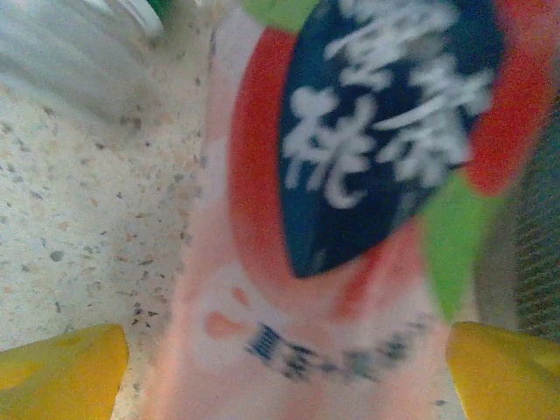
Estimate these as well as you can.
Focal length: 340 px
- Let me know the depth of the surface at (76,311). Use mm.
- 98 mm.
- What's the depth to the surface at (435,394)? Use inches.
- 4.9 in.
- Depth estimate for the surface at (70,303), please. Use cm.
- 9.7 cm.
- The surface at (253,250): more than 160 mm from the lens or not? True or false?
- False.
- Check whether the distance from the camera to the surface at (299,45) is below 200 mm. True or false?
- True.
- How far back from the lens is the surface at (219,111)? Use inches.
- 4.1 in.
